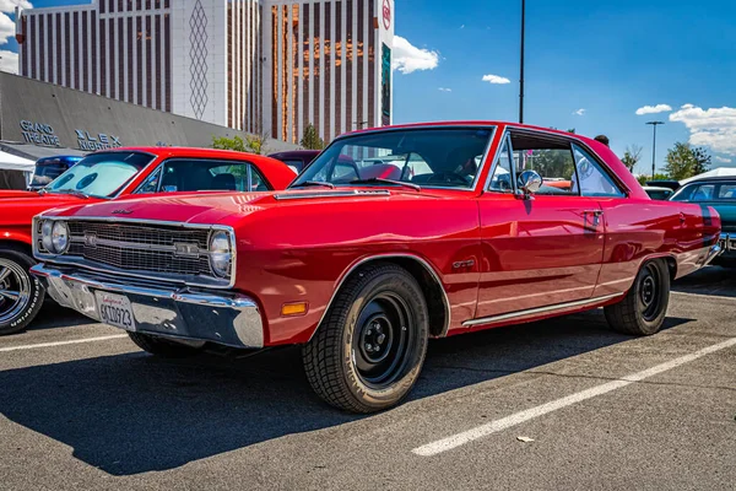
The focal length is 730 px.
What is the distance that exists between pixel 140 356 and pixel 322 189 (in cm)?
179

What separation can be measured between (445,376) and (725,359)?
6.93 feet

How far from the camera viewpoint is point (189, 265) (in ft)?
11.1

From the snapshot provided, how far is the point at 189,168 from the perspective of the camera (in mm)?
6746

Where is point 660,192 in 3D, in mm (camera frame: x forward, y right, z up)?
(14984, 5990, 1092)

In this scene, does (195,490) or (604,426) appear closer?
(195,490)

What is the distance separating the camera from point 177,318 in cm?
335

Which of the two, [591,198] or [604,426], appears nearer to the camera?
[604,426]

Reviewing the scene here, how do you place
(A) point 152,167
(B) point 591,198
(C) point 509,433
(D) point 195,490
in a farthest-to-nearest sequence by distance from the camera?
1. (A) point 152,167
2. (B) point 591,198
3. (C) point 509,433
4. (D) point 195,490

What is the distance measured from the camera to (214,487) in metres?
2.81

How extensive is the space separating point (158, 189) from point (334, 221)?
3448 millimetres

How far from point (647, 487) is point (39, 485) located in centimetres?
235

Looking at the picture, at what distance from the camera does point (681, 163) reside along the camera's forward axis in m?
63.9

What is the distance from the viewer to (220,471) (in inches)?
117

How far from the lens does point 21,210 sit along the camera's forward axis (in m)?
5.88

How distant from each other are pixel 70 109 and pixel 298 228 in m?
29.3

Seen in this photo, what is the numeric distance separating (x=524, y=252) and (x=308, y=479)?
2154 millimetres

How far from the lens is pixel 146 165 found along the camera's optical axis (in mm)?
6465

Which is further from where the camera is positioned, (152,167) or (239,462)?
(152,167)

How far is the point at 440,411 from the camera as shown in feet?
12.5

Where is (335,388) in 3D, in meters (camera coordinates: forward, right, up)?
(3.57, -0.16, -0.70)

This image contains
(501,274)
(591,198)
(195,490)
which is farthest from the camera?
(591,198)

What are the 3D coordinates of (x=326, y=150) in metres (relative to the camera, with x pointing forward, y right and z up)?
(5.35, -0.30, 0.70)
